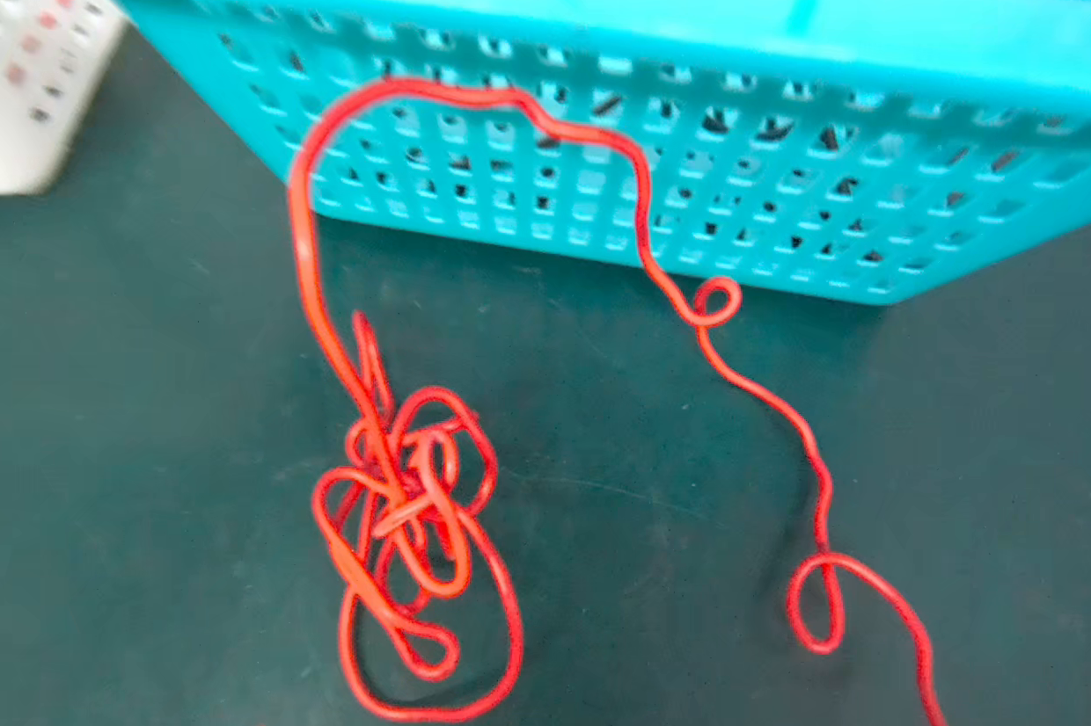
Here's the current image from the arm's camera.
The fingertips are 5 centimeters off the table.
